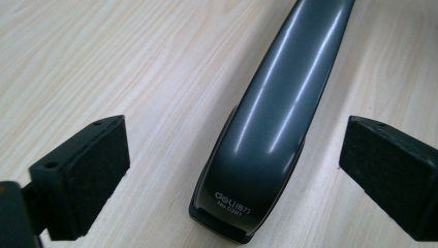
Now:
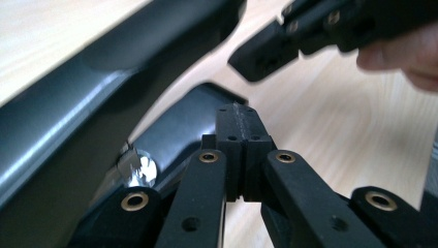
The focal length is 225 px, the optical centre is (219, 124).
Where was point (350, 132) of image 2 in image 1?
[411, 33]
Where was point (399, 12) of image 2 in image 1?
out of view
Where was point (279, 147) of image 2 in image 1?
[364, 50]
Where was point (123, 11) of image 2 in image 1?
out of view
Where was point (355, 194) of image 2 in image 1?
on the gripper
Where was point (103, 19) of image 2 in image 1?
out of view
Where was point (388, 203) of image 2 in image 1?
on the gripper
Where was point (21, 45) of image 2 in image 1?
out of view
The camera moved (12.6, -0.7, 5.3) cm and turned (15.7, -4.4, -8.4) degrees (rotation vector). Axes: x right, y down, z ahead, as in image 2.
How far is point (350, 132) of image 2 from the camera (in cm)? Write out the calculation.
Match in image 1: (411, 33)
Lens distortion: small
With the camera's turn undone = (411, 33) rotated by (-15.7, 4.4, 8.4) degrees = (438, 125)
Parallax in x = 438 − 350 = 88 px
Pixels from centre = 438 − 219 = 219 px
Depth = (focal length × move right − pixels from centre × move ahead) ÷ parallax = (225 × 12.6 − 219 × 5.3) ÷ 88 = (2835 − 1160.7) ÷ 88 = 1674.3 ÷ 88 = 19.0 cm
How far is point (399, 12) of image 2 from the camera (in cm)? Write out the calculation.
Match in image 1: out of view, so can't triangulate
Depth by eye ≈ 8.3 cm
